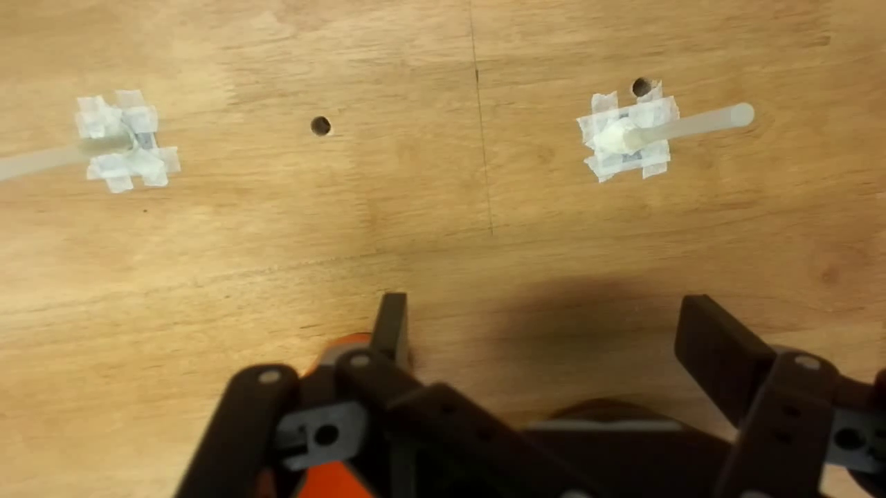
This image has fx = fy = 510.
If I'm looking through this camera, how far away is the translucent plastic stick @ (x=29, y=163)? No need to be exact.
258 mm
